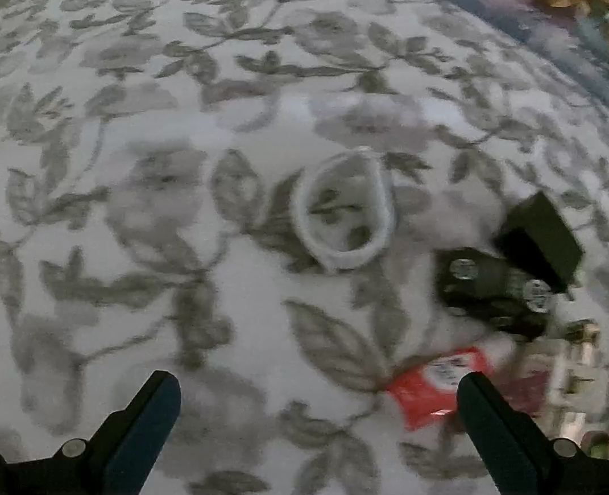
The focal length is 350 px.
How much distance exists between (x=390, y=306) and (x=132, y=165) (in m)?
0.160

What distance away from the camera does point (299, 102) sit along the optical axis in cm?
19.8

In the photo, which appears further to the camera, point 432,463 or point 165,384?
point 432,463

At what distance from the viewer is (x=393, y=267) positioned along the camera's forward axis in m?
0.172

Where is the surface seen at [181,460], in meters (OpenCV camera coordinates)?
(-0.056, 0.093, 0.128)

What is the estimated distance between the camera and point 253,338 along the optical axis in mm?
153

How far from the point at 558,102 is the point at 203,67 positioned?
319mm

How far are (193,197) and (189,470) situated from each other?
13.4cm

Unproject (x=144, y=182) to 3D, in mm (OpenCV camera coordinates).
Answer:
(-88, -37, 175)

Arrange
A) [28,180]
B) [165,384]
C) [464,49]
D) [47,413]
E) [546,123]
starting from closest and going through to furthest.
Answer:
1. [165,384]
2. [47,413]
3. [28,180]
4. [546,123]
5. [464,49]

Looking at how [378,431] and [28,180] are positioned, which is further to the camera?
[28,180]

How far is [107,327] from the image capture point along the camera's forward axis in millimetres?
146

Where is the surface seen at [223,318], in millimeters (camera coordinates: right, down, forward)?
(-37, 32, 154)

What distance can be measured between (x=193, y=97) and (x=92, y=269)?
0.400 feet

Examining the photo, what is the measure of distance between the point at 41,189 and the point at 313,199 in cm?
16.8

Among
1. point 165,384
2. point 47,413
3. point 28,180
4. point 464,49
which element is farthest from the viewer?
point 464,49

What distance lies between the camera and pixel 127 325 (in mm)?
148

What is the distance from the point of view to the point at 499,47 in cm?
27.4

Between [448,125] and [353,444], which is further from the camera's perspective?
[448,125]

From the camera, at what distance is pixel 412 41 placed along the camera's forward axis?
251 millimetres

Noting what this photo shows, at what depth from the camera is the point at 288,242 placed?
0.171 m

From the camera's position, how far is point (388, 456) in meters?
0.137

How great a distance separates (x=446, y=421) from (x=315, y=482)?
0.070m
